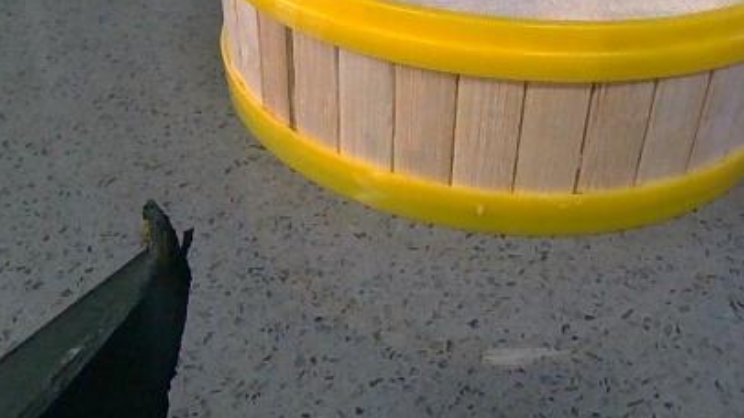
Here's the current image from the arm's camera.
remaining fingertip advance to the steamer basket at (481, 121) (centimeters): 8.9
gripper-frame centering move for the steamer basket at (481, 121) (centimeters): right by 0.7 and down by 3.0
